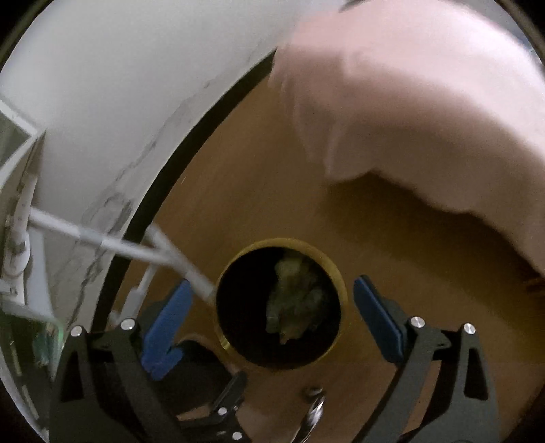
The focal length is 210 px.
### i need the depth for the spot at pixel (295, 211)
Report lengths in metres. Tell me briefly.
Estimated at 0.642 meters.

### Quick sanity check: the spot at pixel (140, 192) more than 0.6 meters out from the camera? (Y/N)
Y

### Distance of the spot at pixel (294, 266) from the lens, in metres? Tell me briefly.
I'd say 0.446 meters.

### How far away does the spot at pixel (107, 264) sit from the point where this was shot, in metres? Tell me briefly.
About 0.741 meters from the camera.

